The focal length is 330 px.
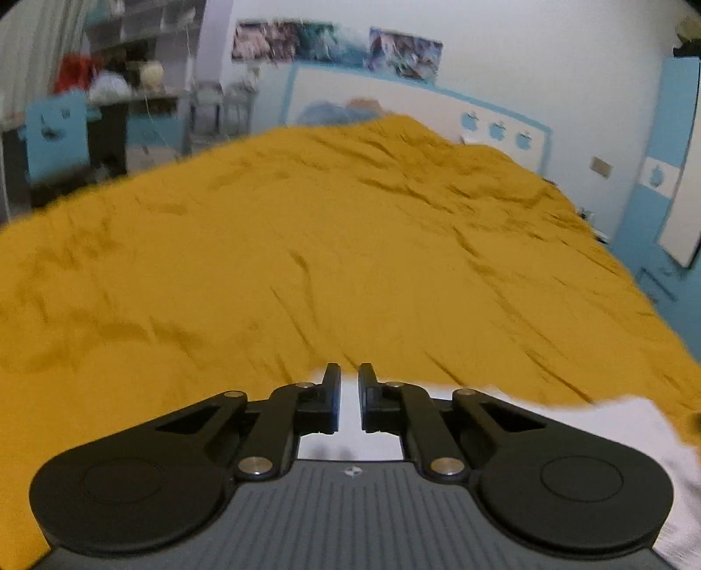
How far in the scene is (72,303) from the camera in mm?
266

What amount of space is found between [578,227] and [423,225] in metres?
0.86

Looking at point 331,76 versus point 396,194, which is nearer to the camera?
point 396,194

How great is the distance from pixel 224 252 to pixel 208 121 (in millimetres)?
1528

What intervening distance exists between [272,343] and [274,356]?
0.68 inches

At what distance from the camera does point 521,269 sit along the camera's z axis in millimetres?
586

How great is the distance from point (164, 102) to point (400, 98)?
4.271 ft

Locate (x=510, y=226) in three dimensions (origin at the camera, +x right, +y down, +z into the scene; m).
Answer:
(0.465, -0.186, 0.853)

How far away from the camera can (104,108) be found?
1280 millimetres

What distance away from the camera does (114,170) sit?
1585 millimetres

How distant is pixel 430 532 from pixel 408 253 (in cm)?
51.2

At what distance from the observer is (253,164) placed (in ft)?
2.67

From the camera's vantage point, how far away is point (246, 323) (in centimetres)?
31.8

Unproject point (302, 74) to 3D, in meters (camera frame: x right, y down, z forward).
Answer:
(-0.262, -1.209, 1.538)

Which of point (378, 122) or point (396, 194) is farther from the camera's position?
point (378, 122)

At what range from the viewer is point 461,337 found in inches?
14.38

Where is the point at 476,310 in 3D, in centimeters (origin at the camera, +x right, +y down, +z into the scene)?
(17.3, 2.8, 42.2)

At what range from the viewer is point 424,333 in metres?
0.36

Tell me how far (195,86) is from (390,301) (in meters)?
1.66

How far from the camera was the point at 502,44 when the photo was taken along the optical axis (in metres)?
1.26

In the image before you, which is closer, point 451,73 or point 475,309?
point 475,309

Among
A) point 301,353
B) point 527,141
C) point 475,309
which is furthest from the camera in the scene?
point 527,141

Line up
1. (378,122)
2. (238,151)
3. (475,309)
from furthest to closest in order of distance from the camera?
1. (378,122)
2. (238,151)
3. (475,309)
